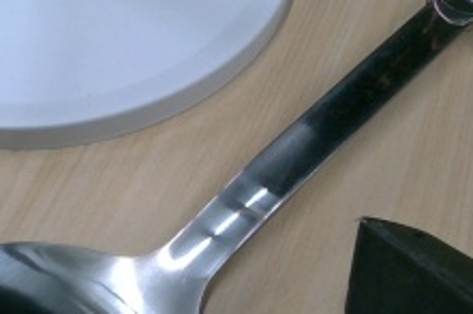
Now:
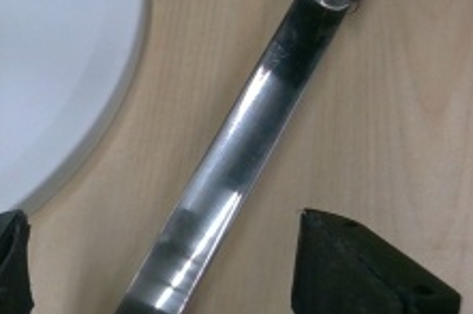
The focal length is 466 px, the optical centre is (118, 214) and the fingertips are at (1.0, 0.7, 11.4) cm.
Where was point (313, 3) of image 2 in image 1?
[436, 16]
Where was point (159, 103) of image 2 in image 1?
[282, 70]
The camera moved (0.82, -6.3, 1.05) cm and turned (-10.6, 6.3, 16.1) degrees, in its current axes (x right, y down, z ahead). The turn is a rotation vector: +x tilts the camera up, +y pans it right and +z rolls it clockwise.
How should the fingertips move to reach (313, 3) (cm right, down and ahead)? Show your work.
Match in image 1: (436, 16)
Lens distortion: small
Without the rotation = (436, 16) rotated by (10.6, -6.3, -16.1) degrees = (317, -160)
Parallax in y = -160 − 3 = -163 px
Pixels from centre = -160 − 214 = -374 px
Depth = (focal length × move down − pixels from centre × move ahead) ÷ parallax = (466 × (-6.3) − (-374) × 1.05) ÷ (-163) = (-2935.8 − (-392.7)) ÷ (-163) = -2543.1 ÷ (-163) = 15.6 cm
Right of the camera = (x − centre x) × depth ÷ focal length = (313 − 118) × 15.6 ÷ 466 = 6.5 cm
Down from the camera = (y − centre y) × depth ÷ focal length = (3 − 214) × 15.6 ÷ 466 = -7.1 cm
From the fingertips = (right, down, depth) − fingertips = (6.5, -7.1, 15.6) − (1.0, 0.7, 11.4) = (5.5, -7.8, 4.2) cm
Between the fingers? no
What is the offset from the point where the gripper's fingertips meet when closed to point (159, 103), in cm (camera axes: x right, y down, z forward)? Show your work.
Match in image 1: (282, 70)
Lens distortion: small
Without the rotation = (282, 70) rotated by (10.6, -6.3, -16.1) degrees = (178, -61)
Parallax in y = -61 − 103 = -164 px
Pixels from centre = -61 − 214 = -275 px
Depth = (focal length × move down − pixels from centre × move ahead) ÷ parallax = (466 × (-6.3) − (-275) × 1.05) ÷ (-164) = (-2935.8 − (-288.75)) ÷ (-164) = -2647.05 ÷ (-164) = 16.1 cm
Right of the camera = (x − centre x) × depth ÷ focal length = (159 − 118) × 16.1 ÷ 466 = 1.4 cm
Down from the camera = (y − centre y) × depth ÷ focal length = (103 − 214) × 16.1 ÷ 466 = -3.8 cm
From the fingertips = (right, down, depth) − fingertips = (1.4, -3.8, 16.1) − (1.0, 0.7, 11.4) = (0.4, -4.5, 4.7) cm
Between the fingers? no
